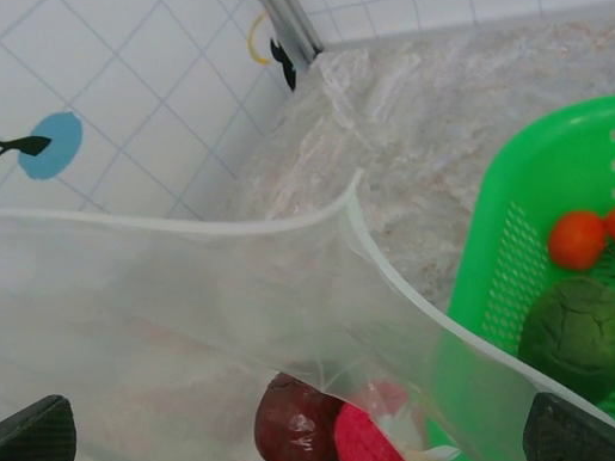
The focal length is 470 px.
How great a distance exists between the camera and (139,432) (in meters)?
0.461

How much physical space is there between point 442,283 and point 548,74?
0.242 metres

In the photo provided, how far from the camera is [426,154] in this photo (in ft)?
1.592

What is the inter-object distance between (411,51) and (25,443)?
61.0 cm

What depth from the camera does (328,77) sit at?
66.3 cm

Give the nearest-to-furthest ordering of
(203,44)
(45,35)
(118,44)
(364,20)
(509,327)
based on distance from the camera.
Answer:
1. (509,327)
2. (45,35)
3. (118,44)
4. (203,44)
5. (364,20)

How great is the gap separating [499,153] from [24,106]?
457mm

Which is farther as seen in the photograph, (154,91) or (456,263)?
(154,91)

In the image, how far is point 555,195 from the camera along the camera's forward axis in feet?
1.076

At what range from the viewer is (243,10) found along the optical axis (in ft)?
2.200

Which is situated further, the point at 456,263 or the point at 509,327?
the point at 456,263

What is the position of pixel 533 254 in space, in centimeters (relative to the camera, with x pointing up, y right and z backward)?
(-1.7, 15.4, -32.4)

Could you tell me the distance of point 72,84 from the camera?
1.669ft

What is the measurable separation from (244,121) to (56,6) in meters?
0.283

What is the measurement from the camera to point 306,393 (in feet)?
1.049

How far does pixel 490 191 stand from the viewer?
305mm

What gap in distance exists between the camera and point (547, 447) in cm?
8.6

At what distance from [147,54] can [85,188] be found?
181 millimetres

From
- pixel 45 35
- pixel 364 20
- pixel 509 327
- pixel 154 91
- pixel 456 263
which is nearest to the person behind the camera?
pixel 509 327

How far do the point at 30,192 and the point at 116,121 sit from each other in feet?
0.425

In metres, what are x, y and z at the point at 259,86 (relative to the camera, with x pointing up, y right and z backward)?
(0.217, -0.073, -0.714)

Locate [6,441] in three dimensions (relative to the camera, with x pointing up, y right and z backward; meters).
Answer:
(-0.034, -0.048, -0.071)

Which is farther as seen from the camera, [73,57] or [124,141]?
[124,141]
